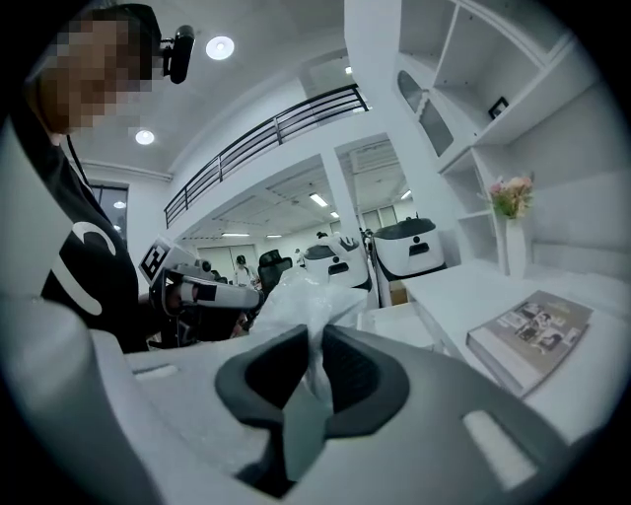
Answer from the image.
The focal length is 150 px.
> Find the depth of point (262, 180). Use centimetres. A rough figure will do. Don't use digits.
Two hundred twenty-six centimetres.
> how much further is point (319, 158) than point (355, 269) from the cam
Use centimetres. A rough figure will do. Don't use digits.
Eighty-eight centimetres.
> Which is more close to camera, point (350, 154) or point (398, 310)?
Point (398, 310).
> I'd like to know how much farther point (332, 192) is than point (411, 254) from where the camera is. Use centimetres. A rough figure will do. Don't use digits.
Ninety-two centimetres.
